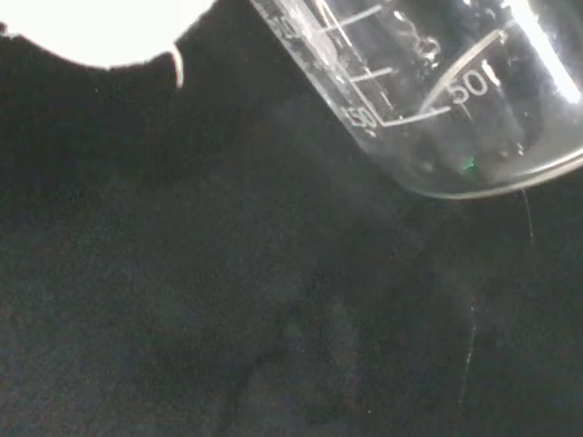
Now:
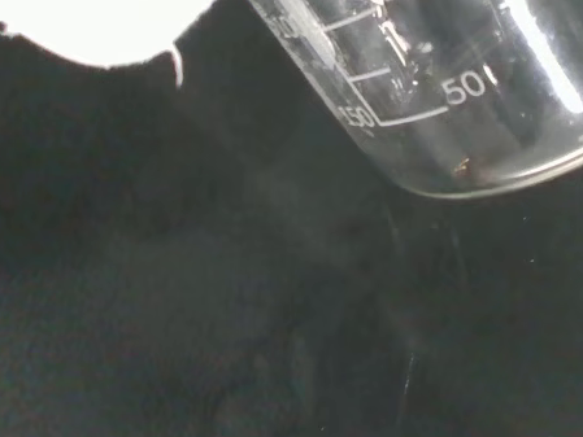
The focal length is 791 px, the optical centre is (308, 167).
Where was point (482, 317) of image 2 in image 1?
[555, 280]
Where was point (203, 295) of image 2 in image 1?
[221, 251]
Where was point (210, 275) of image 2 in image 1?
[230, 228]
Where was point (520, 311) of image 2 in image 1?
out of view
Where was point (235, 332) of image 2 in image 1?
[262, 296]
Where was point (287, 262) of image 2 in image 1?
[321, 214]
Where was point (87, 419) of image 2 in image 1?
[87, 399]
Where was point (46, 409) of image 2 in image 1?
[36, 386]
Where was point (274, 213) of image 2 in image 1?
[304, 155]
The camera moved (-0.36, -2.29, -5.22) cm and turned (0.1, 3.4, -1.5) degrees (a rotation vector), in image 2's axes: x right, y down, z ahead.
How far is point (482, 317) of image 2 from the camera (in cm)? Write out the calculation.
Same point in image 1: (555, 280)
Lens distortion: small
With the camera's turn undone = (555, 280) rotated by (-0.1, -3.4, 1.5) degrees = (501, 285)
Shift in y = 285 - 317 = -32 px
Pixels from centre = 285 - 167 = 118 px
Depth = (focal length * move down - pixels from centre * move ahead) / shift = (791 * (-2.29) - 118 * (-5.22)) / (-32) = (-1811.39 - (-615.96)) / (-32) = -1195.43 / (-32) = 37.4 cm
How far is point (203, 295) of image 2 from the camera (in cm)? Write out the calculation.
Same point in image 1: (221, 251)
Lens distortion: small
With the camera's turn undone = (221, 251) rotated by (-0.1, -3.4, 1.5) degrees = (171, 250)
Shift in y = 250 - 295 = -45 px
Pixels from centre = 250 - 167 = 83 px
Depth = (focal length * move down - pixels from centre * move ahead) / shift = (791 * (-2.29) - 83 * (-5.22)) / (-45) = (-1811.39 - (-433.26)) / (-45) = -1378.13 / (-45) = 30.6 cm
